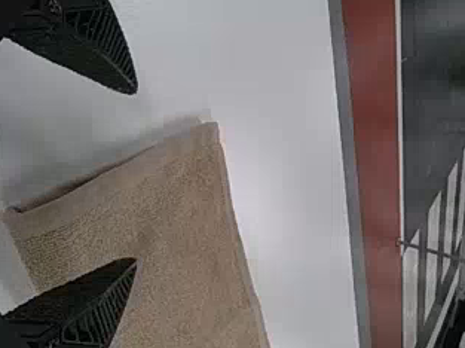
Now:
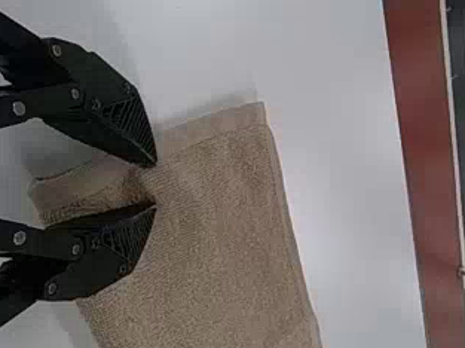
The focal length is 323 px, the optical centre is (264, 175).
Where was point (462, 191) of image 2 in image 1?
[404, 168]
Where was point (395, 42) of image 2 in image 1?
[351, 21]
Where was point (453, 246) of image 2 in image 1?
[394, 218]
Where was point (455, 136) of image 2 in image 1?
[401, 116]
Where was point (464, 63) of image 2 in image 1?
[413, 46]
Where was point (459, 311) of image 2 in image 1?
[395, 276]
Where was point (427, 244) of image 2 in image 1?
[370, 217]
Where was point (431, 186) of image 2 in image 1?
[377, 163]
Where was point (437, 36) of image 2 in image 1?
[390, 18]
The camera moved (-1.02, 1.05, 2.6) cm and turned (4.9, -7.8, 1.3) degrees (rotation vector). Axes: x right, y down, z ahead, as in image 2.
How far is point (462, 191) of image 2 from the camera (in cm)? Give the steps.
Same point in image 1: (404, 168)
Lens distortion: small
Without the rotation = (404, 168) rotated by (-4.9, 7.8, -1.3) degrees = (460, 192)
Disparity in x = 460 − 462 = -2 px, too small to triangulate
Estimated depth ≈ 301.9 cm
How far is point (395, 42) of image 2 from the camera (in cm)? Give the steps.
Same point in image 1: (351, 21)
Lens distortion: small
Without the rotation = (351, 21) rotated by (-4.9, 7.8, -1.3) degrees = (393, 45)
Disparity in y = 45 − 42 = 3 px, too small to triangulate
Estimated depth ≈ 197.6 cm
